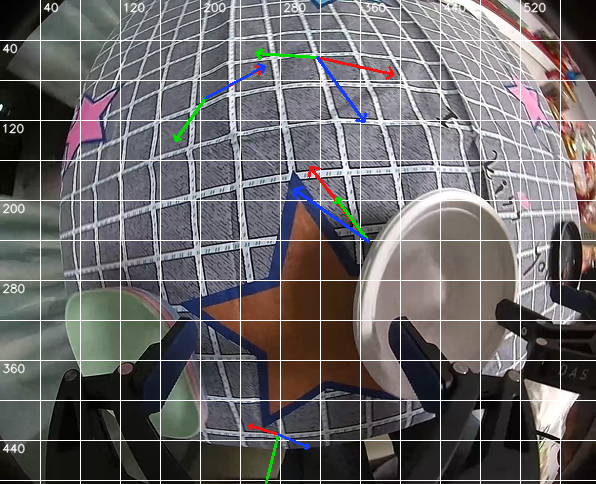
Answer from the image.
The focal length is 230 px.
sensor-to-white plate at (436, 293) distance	14.4 centimeters
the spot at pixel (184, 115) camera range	15.4 centimeters
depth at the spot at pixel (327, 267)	15.5 centimeters
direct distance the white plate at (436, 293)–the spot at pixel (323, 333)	8.9 centimeters
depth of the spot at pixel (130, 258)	16.0 centimeters
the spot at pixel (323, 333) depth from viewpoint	15.7 centimeters
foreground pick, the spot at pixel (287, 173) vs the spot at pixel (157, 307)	The spot at pixel (157, 307)
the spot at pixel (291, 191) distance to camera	15.4 centimeters
